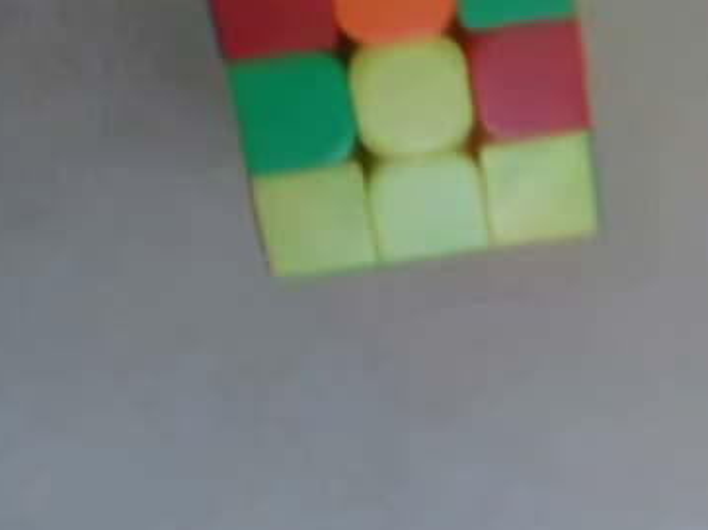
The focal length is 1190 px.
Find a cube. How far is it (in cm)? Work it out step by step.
Location: (402, 80)
Endpoints: (231, 86), (577, 37)
Span in the image = √((577 - 231)² + (86 - 37)²) = 349 px
Physical span ≈ 5.4 cm
Depth = focal length × physical span / span in the image = 1190 × 5.4 / 349 = 18.4 cm
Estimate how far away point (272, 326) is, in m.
0.263
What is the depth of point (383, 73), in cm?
18.6
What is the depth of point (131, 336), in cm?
26.2
